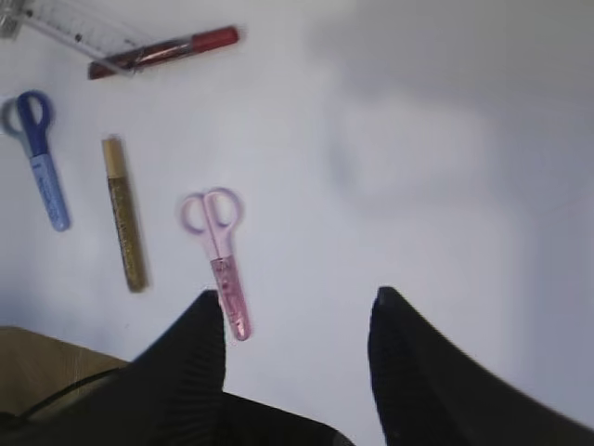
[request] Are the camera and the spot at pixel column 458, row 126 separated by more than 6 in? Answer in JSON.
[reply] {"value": true}
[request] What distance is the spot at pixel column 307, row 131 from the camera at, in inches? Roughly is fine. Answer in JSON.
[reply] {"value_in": 13}
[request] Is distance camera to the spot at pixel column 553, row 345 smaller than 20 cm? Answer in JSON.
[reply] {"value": false}
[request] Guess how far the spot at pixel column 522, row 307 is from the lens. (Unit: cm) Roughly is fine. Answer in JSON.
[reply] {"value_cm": 31}
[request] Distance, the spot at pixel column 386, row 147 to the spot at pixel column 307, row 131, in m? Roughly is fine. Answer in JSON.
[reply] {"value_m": 0.06}
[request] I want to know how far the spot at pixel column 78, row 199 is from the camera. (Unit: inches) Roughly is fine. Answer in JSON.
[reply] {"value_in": 16}
